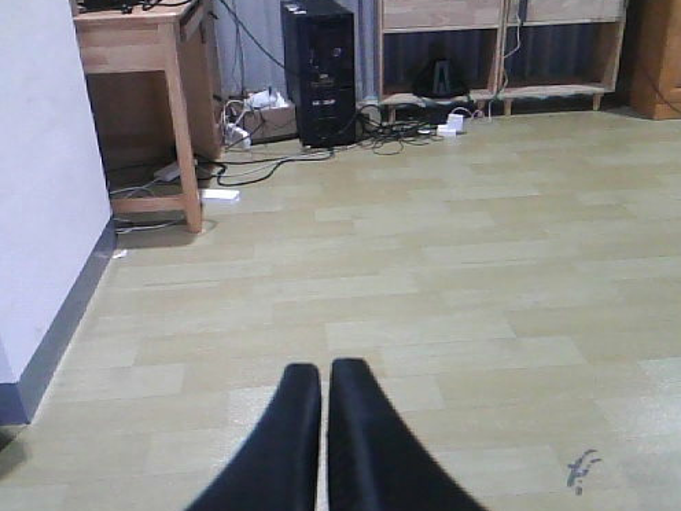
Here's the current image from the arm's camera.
Prompt: What's the distance from my viewpoint to the spot at [466, 84]? [m]
Response: 3.38 meters

Prompt: What's the distance from my viewpoint to the spot at [2, 191]? [m]
Response: 1.38 meters

Prompt: What's the distance from my viewpoint to the spot at [667, 198]? [m]
Response: 2.46 meters

Prompt: What's the distance from my viewpoint to the spot at [154, 350]? [m]
Response: 1.70 meters

